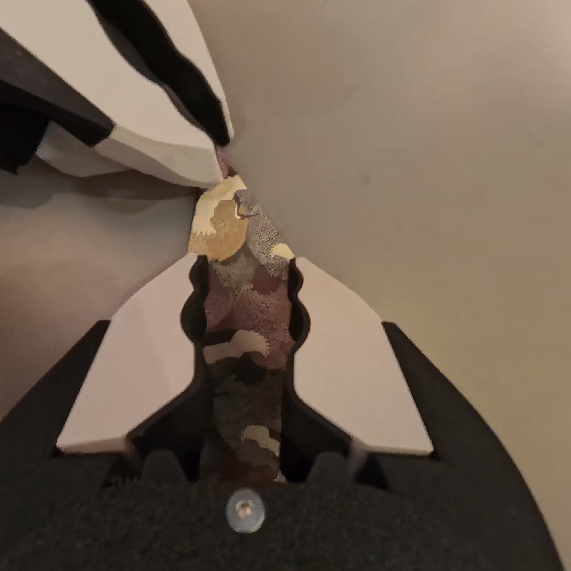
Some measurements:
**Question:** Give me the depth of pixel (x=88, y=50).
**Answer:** about 8.3 centimetres

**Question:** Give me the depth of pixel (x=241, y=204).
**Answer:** about 15.1 centimetres

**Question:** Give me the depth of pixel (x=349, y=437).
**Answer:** about 6.5 centimetres

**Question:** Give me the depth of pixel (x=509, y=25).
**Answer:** about 18.4 centimetres

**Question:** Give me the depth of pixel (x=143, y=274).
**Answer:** about 14.0 centimetres

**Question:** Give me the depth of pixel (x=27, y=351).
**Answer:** about 12.8 centimetres

